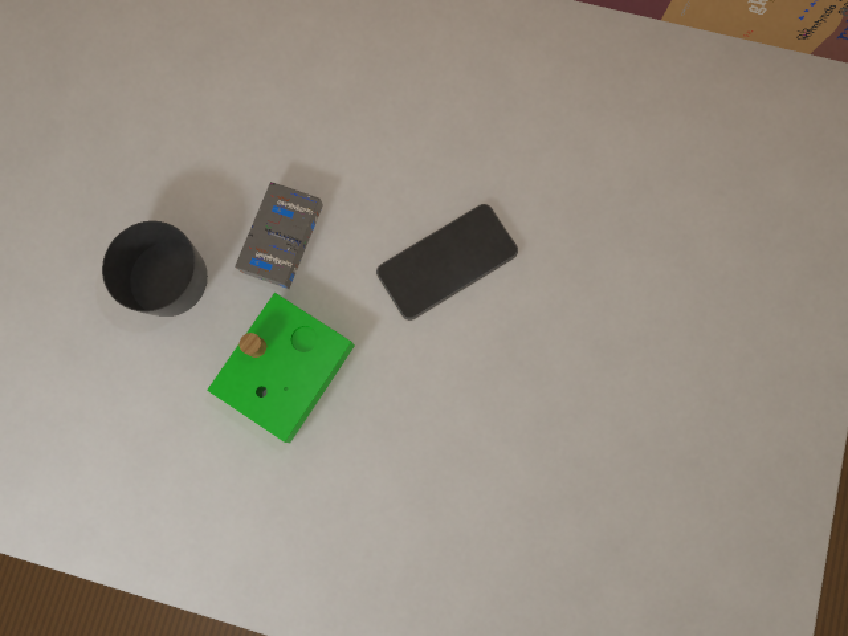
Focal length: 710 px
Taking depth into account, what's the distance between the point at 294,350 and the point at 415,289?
approx. 151 millimeters
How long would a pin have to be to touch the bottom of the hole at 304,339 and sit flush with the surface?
approx. 6 millimeters
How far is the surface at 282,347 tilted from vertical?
approx. 90 deg
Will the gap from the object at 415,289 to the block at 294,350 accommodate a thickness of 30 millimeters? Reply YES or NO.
YES
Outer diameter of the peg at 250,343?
approx. 23 millimeters
